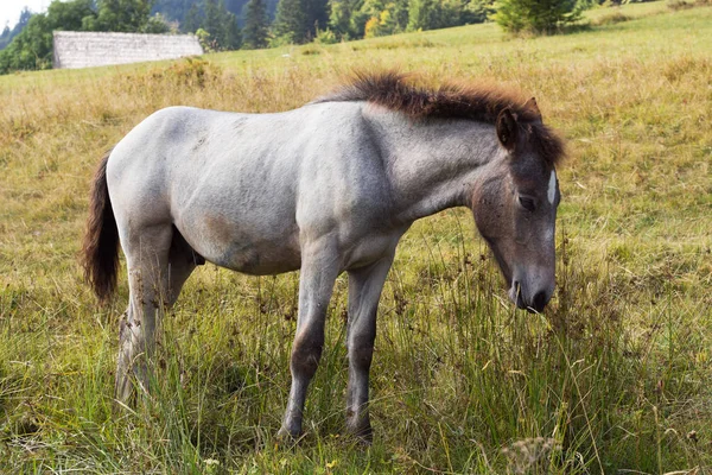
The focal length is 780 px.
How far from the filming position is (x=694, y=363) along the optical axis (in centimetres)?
465

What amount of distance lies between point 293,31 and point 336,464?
7017 cm

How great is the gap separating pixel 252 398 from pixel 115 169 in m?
1.61

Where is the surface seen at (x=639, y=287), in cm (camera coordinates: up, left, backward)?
(-40, -223, -611)

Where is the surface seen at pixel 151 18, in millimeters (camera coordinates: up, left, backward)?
(19559, 18287, -69312)

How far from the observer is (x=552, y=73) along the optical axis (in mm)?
13273

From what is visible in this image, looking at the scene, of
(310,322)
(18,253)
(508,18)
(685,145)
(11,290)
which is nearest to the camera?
(310,322)

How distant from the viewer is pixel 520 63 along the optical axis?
15070 millimetres

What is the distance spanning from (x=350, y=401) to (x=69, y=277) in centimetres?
365

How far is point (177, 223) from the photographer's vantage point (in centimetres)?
452

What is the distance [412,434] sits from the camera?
3.97 metres

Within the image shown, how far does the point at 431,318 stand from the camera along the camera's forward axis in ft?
18.0

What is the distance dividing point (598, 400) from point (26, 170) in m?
9.76

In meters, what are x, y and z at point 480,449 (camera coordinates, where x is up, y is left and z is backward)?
(-1.01, -0.59, -3.70)

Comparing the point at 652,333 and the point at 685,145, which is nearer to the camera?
the point at 652,333

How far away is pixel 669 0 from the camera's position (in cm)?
3206

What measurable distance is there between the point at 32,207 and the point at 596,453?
8.67m

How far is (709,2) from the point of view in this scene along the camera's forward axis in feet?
99.1

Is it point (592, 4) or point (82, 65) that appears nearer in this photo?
point (82, 65)

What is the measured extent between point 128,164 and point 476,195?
2.14m

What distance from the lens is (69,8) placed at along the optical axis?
63.8m

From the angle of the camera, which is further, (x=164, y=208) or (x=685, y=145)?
(x=685, y=145)

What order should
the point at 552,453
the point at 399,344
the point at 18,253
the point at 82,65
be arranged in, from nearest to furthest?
the point at 552,453 < the point at 399,344 < the point at 18,253 < the point at 82,65
